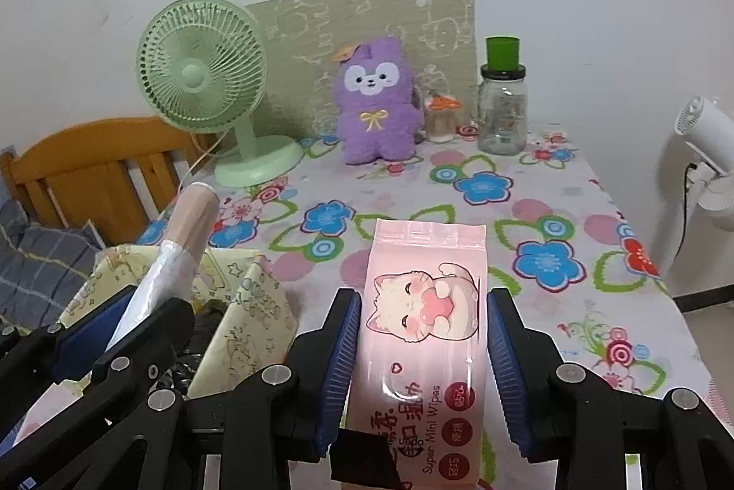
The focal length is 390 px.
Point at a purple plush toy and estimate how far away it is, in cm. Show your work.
Pixel: (373, 85)
Endpoints: (336, 103), (411, 97)
Apparent size = √((411 − 336)² + (103 − 97)²) = 75 px
Actual size ≈ 12.5 cm
Depth = focal length × actual size / apparent size = 390 × 12.5 / 75 = 65.0 cm
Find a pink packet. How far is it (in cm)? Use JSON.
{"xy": [419, 374], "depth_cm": 10.4}
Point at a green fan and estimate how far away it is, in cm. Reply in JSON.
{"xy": [201, 57], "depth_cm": 45.4}
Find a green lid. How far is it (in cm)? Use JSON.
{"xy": [504, 48], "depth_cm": 54.1}
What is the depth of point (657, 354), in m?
0.28
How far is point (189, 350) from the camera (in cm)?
23.9
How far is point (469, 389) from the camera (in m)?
0.10
